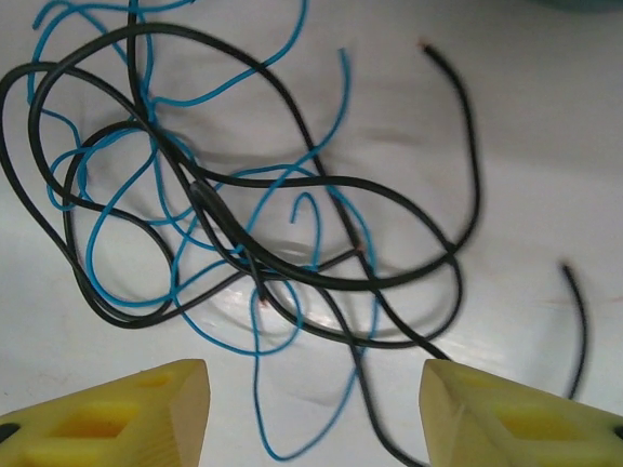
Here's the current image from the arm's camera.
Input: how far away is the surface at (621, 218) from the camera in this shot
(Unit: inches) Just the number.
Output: 5.6
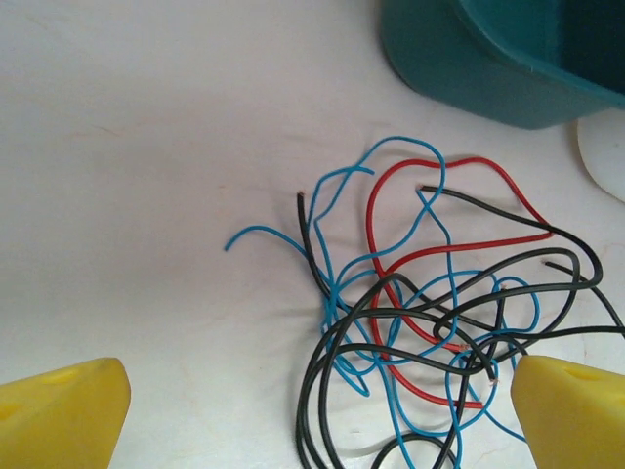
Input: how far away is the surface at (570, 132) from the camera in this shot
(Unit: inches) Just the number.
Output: 10.4
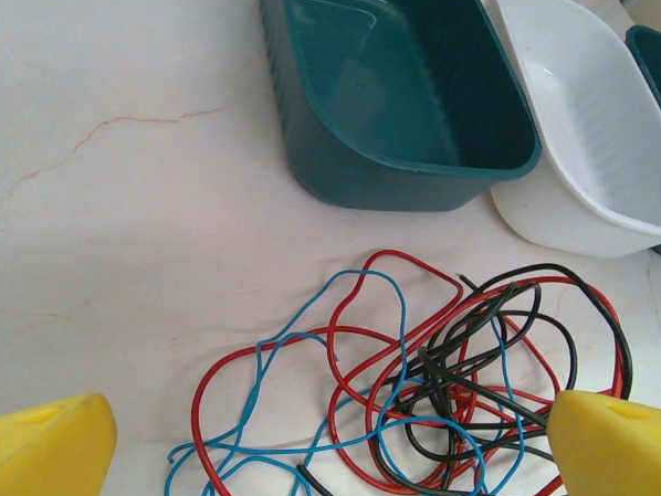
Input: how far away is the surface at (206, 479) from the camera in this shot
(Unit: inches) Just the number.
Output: 7.2
